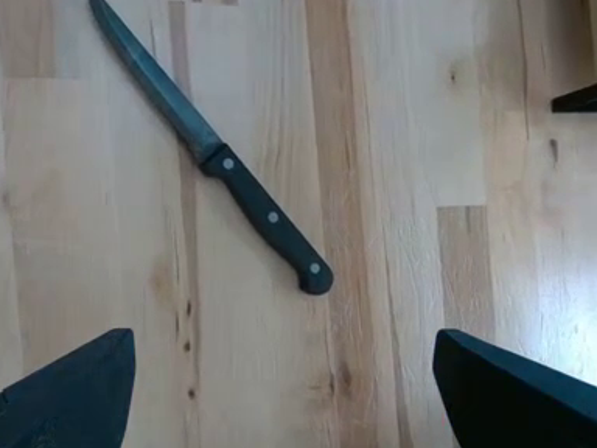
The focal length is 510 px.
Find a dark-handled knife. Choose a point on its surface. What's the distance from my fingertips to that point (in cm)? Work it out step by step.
Where the fingertips would meet: pixel (287, 347), depth ≈ 10.9 cm
Dark-handled knife: pixel (218, 161), depth ≈ 28.0 cm
Ahead = object depth − fingertip depth = 28.0 − 10.9 = 17.1 cm
Right of the fingertips ≈ -2.2 cm
Down from the fingertips ≈ -7.5 cm
Total distance = √(ahead² + right² + down²) = √(17.1² + (-2.2)² + (-7.5)²) = 18.8 cm
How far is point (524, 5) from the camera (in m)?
0.37
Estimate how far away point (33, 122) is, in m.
0.26
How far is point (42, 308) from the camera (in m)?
0.26
